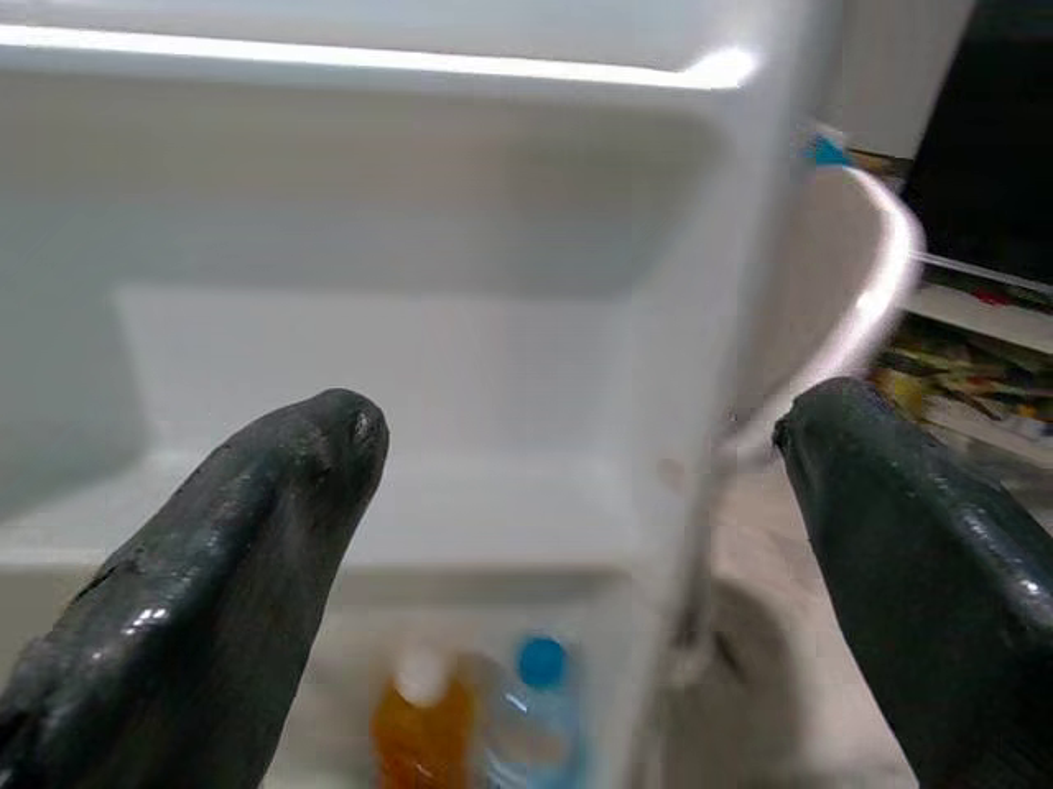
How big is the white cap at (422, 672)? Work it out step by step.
Real span ≈ 3.5 cm
Opposite edges: (417, 706), (427, 646)
Apparent span = √((427 - 417)² + (706 - 646)²) = 61 px
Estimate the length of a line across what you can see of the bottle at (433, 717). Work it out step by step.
Real span ≈ 6.1 cm
Opposite edges: (372, 717), (473, 717)
Apparent span = 473 - 372 = 101 px
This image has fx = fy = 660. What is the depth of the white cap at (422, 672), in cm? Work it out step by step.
Distance = focal length · real span / apparent span = 660 · 3.5 / 61 = 37.9 cm
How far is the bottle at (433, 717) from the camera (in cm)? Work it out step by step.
Distance = focal length · real span / apparent span = 660 · 6.1 / 101 = 39.9 cm
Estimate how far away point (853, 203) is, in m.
0.547
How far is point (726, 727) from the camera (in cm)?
90.4
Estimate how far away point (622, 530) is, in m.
0.305
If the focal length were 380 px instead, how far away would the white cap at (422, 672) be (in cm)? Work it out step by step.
Distance = focal length · real span / apparent span = 380 · 3.5 / 61 = 21.8 cm
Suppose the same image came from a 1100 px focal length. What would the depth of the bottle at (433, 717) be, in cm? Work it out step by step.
Distance = focal length · real span / apparent span = 1100 · 6.1 / 101 = 66.4 cm
